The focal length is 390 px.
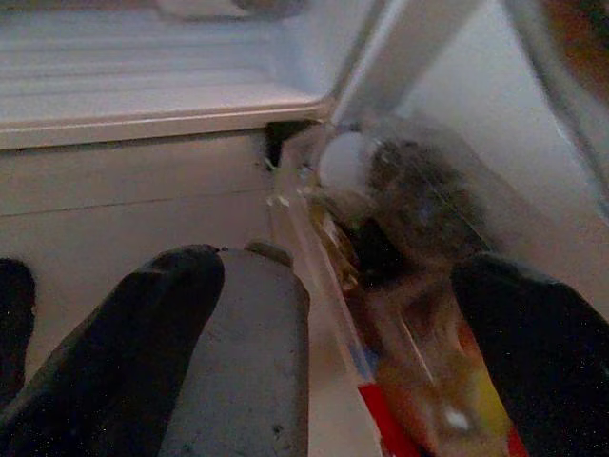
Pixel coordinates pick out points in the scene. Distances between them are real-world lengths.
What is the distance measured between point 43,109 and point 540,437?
22.75 inches

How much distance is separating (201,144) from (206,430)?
0.476 m

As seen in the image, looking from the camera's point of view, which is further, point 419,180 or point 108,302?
point 419,180

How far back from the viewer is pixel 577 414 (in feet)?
0.201

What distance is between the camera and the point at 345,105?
0.369 m

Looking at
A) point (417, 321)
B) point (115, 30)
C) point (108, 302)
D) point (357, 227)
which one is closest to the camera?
point (108, 302)

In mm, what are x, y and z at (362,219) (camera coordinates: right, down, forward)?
(48, -4, 332)

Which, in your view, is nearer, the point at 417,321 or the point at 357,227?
the point at 417,321

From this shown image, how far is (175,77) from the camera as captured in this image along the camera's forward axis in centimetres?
47.9

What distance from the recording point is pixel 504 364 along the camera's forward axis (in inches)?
3.23

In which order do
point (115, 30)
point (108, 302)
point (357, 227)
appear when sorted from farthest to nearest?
point (115, 30)
point (357, 227)
point (108, 302)

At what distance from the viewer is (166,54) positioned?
438 millimetres

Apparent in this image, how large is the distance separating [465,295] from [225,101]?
48.3 cm

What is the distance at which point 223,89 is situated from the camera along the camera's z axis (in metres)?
0.516

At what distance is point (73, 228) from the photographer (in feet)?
1.635

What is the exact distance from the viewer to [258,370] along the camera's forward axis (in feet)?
0.355

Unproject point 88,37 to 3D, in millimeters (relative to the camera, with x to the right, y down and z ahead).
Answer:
(-240, -205, 426)

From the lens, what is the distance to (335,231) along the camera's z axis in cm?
33.6

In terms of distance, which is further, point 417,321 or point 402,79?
point 402,79

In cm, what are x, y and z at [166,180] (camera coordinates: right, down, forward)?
(-18.6, -5.8, 51.7)

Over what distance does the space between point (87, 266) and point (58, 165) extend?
135mm

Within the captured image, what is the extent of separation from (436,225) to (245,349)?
7.86 inches

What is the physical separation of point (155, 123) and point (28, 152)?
16.2 centimetres
